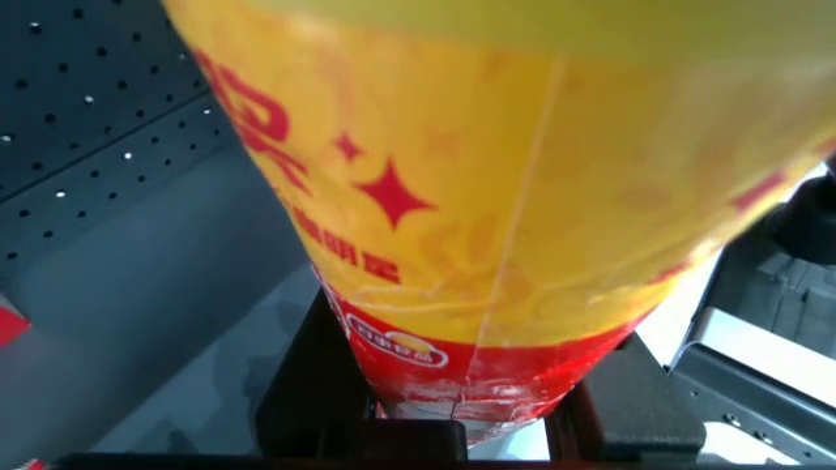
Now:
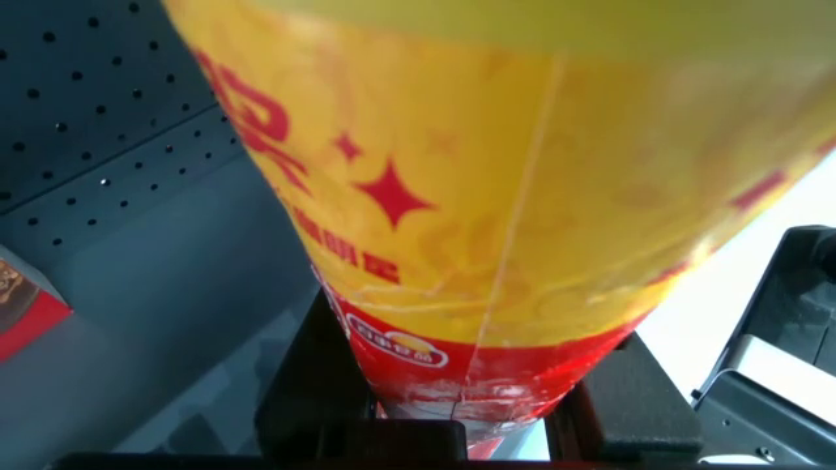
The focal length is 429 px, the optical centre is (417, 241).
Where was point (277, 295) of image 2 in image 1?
[245, 295]
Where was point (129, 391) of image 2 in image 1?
[94, 400]
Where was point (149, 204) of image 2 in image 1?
[109, 212]
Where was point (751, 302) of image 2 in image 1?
[713, 277]
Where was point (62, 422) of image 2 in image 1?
[22, 437]
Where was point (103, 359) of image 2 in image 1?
[66, 370]
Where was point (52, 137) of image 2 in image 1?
[0, 146]
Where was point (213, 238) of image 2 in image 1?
[177, 243]
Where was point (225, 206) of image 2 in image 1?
[188, 211]
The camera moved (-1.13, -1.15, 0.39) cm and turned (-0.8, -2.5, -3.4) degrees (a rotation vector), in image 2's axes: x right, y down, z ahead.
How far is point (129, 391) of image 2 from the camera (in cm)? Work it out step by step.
In image 1: (94, 400)
Lens distortion: small
Without the rotation = (94, 400) rotated by (0.8, 2.5, 3.4) degrees = (116, 370)
Disparity in y = 370 - 391 = -21 px
Pixels from centre = 370 - 241 = 129 px
Depth = (focal length * move down - pixels from centre * move ahead) / disparity = (429 * (-1.15) - 129 * 0.39) / (-21) = (-493.35 - 50.31) / (-21) = -543.66 / (-21) = 25.9 cm
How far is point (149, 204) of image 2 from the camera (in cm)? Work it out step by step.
In image 1: (109, 212)
Lens distortion: small
Without the rotation = (109, 212) rotated by (0.8, 2.5, 3.4) degrees = (138, 190)
Disparity in y = 190 - 204 = -14 px
Pixels from centre = 190 - 241 = -51 px
Depth = (focal length * move down - pixels from centre * move ahead) / disparity = (429 * (-1.15) - (-51) * 0.39) / (-14) = (-493.35 - (-19.89)) / (-14) = -473.46 / (-14) = 33.8 cm
